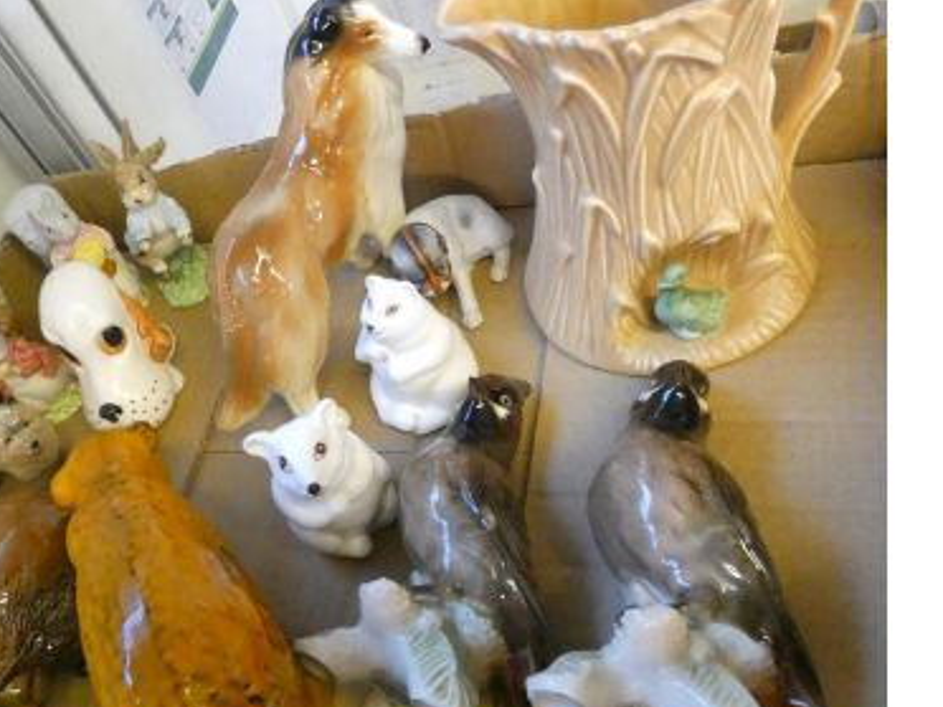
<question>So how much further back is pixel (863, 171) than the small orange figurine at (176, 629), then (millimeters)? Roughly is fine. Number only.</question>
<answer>144</answer>
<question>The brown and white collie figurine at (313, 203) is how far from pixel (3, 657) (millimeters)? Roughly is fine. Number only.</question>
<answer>246</answer>
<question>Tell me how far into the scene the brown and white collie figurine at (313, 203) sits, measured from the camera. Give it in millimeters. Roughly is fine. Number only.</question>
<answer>624</answer>
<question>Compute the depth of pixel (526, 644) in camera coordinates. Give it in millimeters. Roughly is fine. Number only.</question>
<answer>491</answer>
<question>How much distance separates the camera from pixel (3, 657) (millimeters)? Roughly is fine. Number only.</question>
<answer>548</answer>
